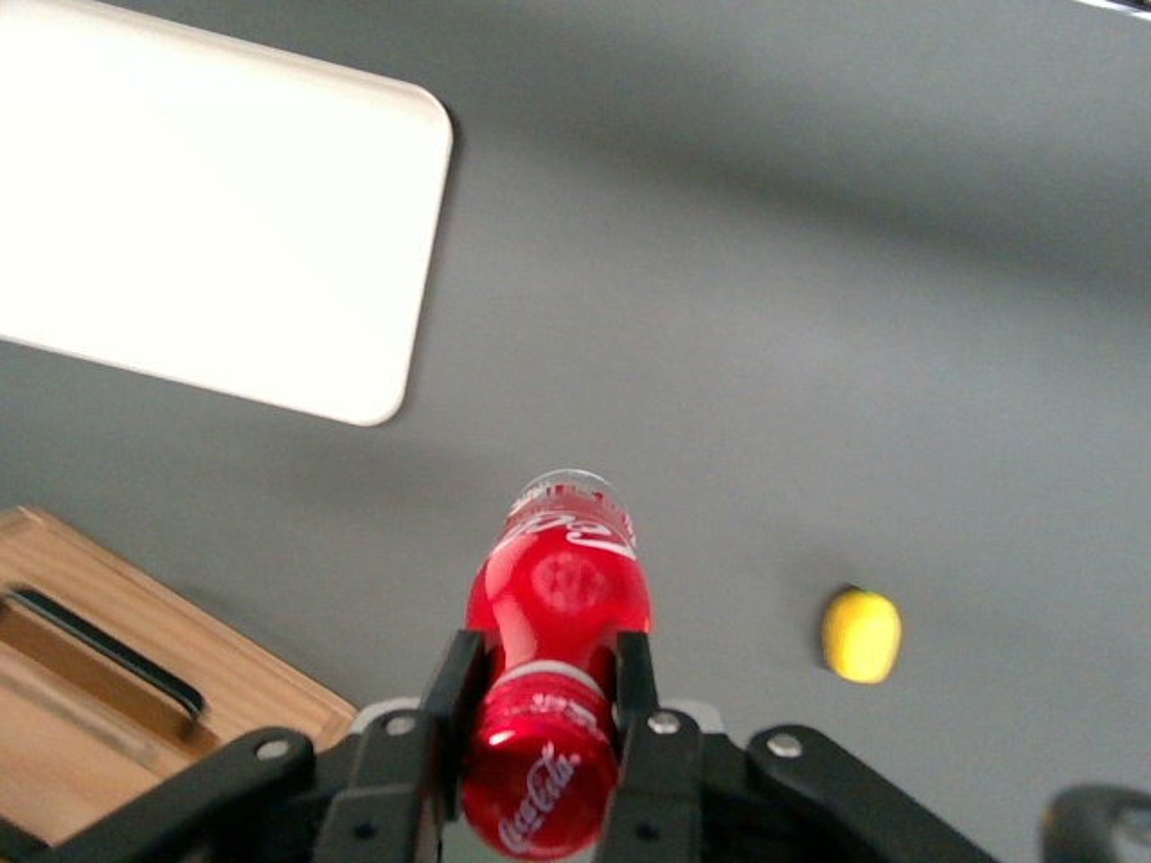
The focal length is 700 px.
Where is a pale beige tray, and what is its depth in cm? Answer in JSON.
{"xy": [200, 223], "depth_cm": 54.0}
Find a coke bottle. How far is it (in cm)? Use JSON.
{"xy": [554, 613], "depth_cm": 14.9}
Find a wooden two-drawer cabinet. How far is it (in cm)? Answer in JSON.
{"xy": [108, 711], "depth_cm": 48.7}
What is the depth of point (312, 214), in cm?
53.9
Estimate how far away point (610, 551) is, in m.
0.18
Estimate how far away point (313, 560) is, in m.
0.60
